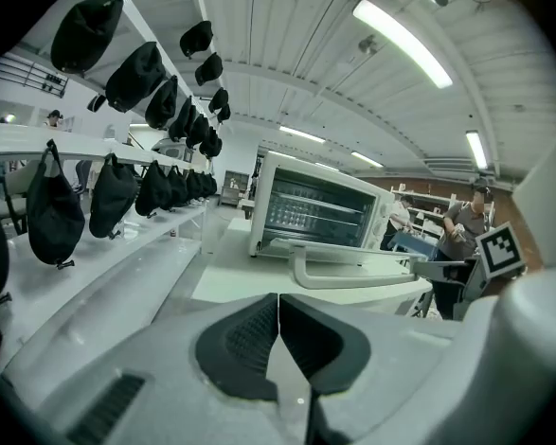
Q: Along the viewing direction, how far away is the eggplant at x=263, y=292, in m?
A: This image doesn't seem to have an eggplant in it.
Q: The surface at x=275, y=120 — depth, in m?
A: around 3.54 metres
